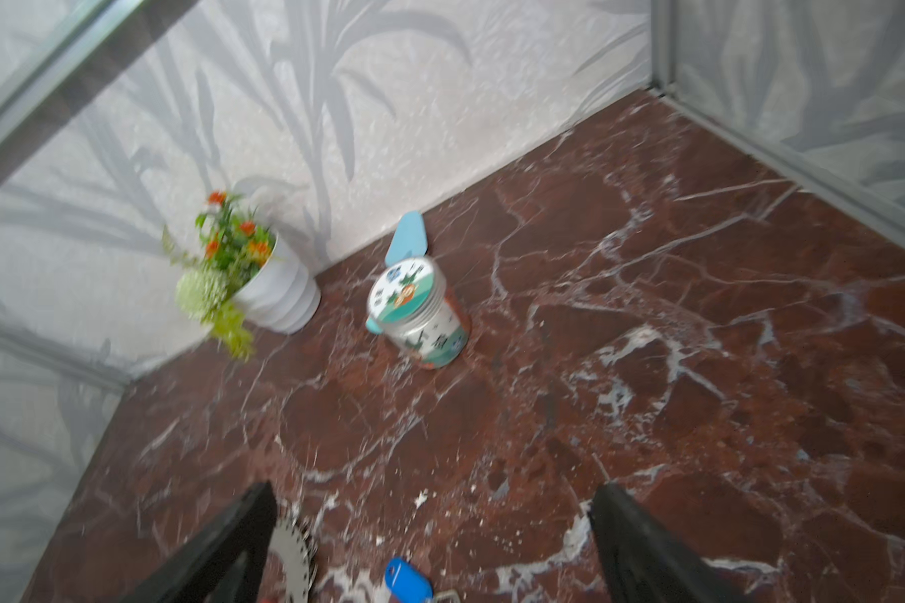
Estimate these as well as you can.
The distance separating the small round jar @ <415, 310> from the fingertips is 22.7 cm.
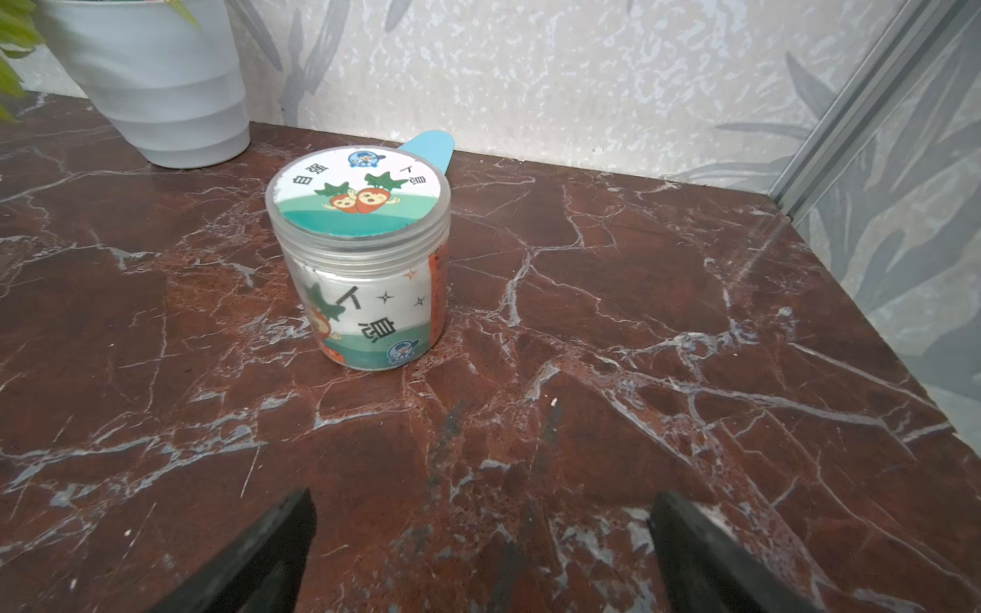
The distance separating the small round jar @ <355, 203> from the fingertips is 12.4 cm.
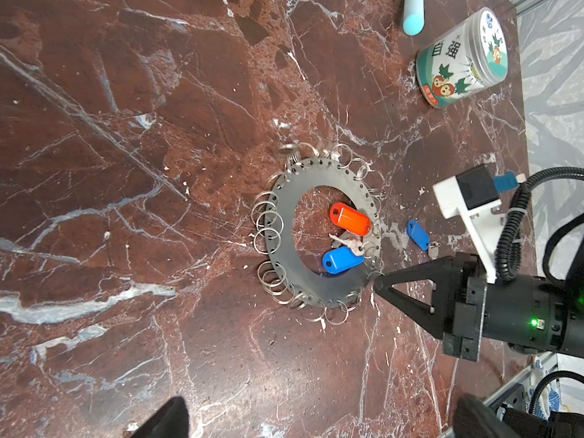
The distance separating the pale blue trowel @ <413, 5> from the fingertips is 45.0 cm.
